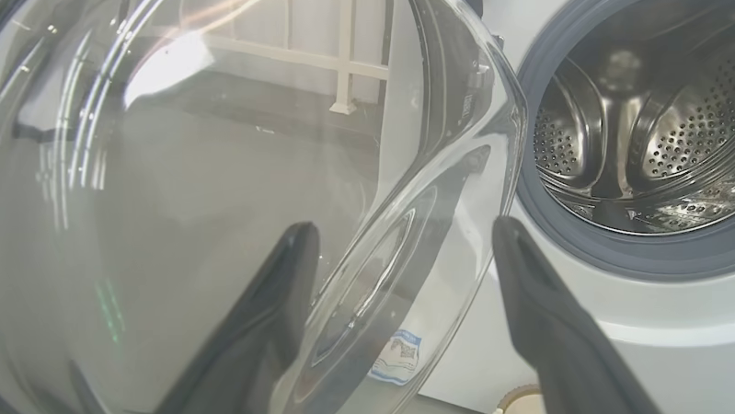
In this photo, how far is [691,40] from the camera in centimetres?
62.0

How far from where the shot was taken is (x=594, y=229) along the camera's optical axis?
491 millimetres

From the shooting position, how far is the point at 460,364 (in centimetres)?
60.7

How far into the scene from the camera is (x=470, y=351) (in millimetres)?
588

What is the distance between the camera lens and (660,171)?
731 millimetres

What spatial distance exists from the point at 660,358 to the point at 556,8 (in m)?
0.41

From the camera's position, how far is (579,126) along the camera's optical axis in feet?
2.46

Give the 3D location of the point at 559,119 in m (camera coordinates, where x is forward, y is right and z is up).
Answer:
(0.756, 0.339, 0.152)

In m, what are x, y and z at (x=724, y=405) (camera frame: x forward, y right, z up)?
(0.499, 0.428, -0.241)

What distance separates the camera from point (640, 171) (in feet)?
2.45

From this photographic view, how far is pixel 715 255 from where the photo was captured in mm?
443

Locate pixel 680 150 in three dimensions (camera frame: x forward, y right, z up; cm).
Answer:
(70.3, 53.0, 9.4)

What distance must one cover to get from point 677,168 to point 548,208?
420 millimetres

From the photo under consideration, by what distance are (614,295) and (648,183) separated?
35.6 cm

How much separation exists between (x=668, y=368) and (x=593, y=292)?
0.417ft

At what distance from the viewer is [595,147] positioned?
0.76 meters
